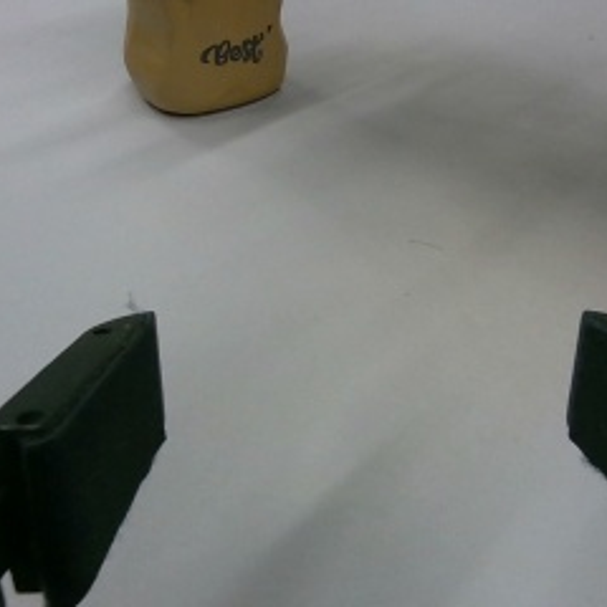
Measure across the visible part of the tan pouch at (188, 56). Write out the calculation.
Actual size ~ 8.0 cm
Edge pixels: (125, 56), (284, 56)
Apparent size = 284 - 125 = 159 px
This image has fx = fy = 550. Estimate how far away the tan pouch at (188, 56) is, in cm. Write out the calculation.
Distance from the camera = focal length * actual size / apparent size = 550 * 8.0 / 159 = 27.7 cm
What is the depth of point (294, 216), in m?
0.238
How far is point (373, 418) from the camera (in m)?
0.175
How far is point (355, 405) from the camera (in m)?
0.178
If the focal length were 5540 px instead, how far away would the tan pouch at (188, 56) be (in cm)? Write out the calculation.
Distance from the camera = focal length * actual size / apparent size = 5540 * 8.0 / 159 = 278.7 cm
